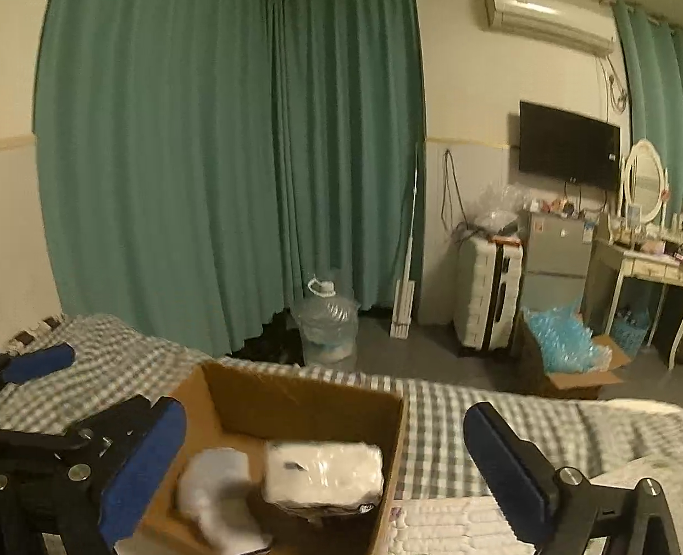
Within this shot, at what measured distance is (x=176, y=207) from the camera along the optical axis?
3.740 feet

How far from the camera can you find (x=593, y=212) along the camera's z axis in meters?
1.570

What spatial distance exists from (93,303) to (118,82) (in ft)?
2.290

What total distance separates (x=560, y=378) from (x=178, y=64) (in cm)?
193.9

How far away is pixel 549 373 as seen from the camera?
1141mm

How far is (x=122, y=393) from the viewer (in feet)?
1.300

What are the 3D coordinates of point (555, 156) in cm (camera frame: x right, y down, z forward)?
(120.9, -70.4, 154.6)

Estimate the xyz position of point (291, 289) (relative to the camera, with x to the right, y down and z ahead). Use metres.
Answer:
(-0.321, 0.078, 2.165)

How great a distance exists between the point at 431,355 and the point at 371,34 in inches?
75.62

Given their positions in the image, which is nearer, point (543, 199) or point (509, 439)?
point (509, 439)

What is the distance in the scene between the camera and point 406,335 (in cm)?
191.1

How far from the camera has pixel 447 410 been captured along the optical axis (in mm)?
382

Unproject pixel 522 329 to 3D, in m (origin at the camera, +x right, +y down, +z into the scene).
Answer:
(0.897, 0.240, 1.492)

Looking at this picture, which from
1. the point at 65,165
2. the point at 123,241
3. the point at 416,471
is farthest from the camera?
the point at 123,241

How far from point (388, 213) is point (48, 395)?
1.869 m

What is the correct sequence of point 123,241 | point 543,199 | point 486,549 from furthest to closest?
point 543,199 → point 123,241 → point 486,549

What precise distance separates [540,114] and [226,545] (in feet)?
6.914

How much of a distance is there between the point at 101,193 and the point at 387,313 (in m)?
1.735

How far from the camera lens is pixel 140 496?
0.062 meters

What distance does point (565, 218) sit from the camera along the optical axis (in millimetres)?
1383

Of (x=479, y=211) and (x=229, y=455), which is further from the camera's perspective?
(x=479, y=211)

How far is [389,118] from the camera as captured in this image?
70.98 inches

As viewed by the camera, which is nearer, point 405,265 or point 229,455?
point 229,455
